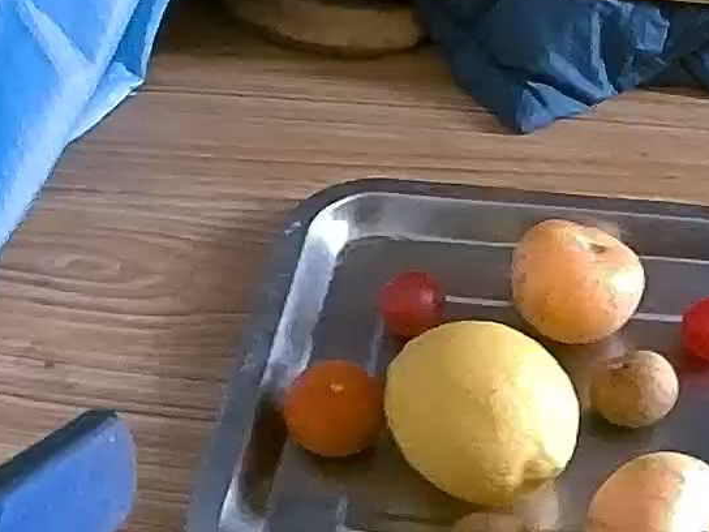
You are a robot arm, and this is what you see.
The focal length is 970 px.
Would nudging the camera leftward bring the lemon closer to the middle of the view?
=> no
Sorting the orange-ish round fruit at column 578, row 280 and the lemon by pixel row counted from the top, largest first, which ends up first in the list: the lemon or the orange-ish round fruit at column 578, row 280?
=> the lemon
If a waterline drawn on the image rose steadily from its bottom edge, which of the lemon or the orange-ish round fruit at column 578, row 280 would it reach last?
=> the orange-ish round fruit
